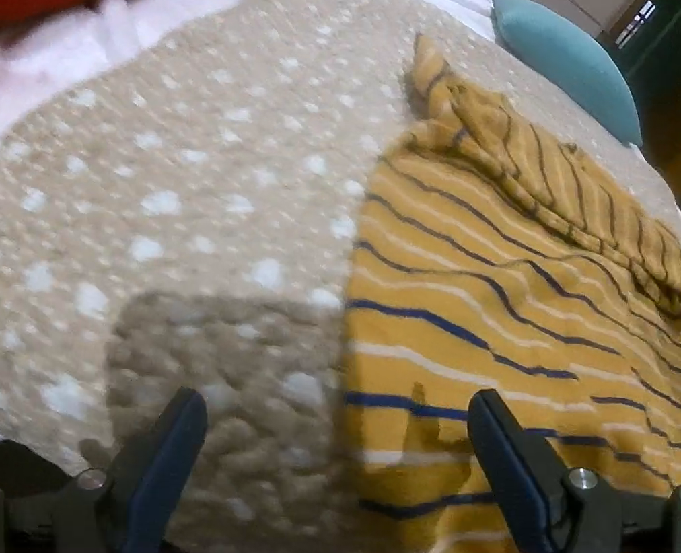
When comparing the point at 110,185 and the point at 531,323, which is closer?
the point at 110,185

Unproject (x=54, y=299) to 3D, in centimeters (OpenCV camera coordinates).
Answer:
(-11.1, 0.8, 13.3)

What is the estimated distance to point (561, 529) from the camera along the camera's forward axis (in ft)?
0.20

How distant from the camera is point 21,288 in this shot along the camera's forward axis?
0.421 ft

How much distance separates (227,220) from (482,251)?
0.531ft

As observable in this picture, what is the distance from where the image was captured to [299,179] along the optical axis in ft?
0.72

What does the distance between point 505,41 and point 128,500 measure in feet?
3.11

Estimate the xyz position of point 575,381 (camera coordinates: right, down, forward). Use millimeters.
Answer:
(141, 62, 214)

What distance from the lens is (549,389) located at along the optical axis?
8.03 inches

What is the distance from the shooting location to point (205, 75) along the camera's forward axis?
0.787ft

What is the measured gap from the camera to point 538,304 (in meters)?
0.25

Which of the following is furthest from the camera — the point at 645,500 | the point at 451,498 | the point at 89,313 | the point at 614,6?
the point at 614,6

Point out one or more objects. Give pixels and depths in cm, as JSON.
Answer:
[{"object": "beige dotted quilt", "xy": [182, 209], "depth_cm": 17.7}, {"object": "teal pillow", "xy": [565, 54], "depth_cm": 68.0}]

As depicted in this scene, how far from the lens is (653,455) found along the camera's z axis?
0.721ft

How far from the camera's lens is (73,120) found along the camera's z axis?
0.584 ft

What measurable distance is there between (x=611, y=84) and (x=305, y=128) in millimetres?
827

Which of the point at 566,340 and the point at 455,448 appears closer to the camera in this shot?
the point at 455,448

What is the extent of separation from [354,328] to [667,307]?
40.0 centimetres
